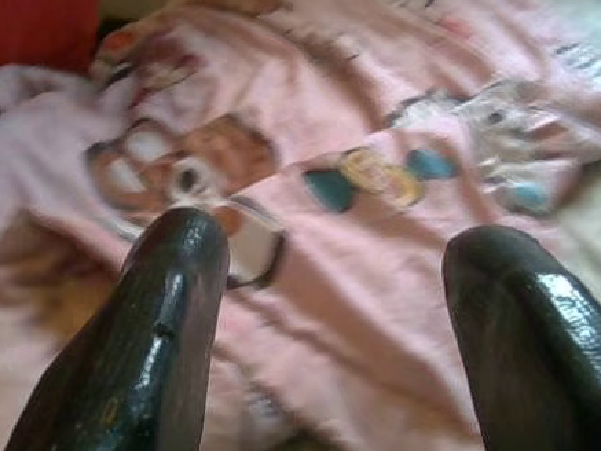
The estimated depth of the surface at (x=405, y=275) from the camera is 0.419 m.
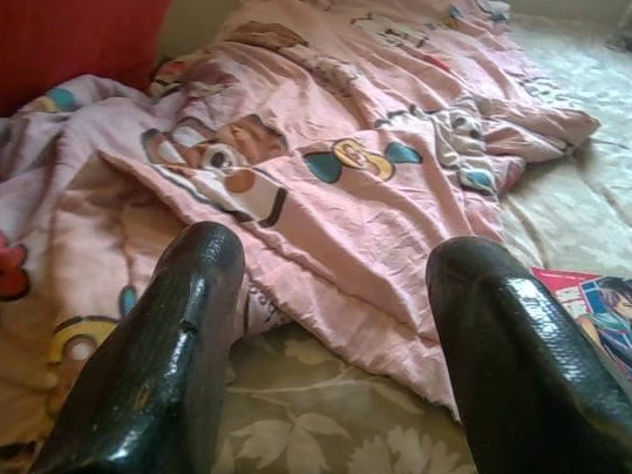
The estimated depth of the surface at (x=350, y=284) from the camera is 0.420 m.
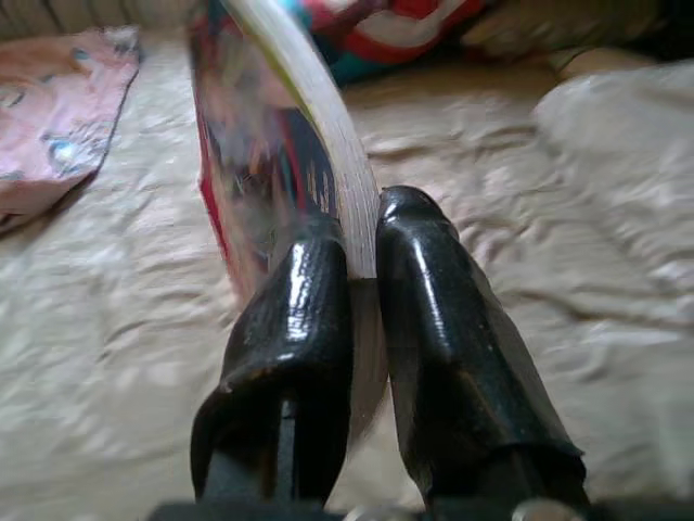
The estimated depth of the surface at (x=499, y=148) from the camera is 0.774 m.
